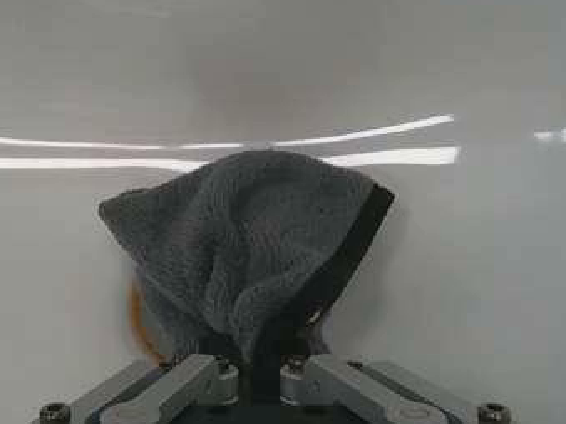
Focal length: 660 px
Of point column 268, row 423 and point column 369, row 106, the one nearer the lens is point column 268, row 423.
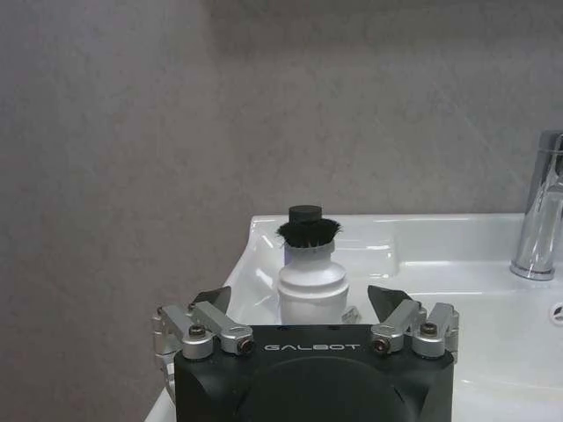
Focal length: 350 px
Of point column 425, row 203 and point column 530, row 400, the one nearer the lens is point column 530, row 400.
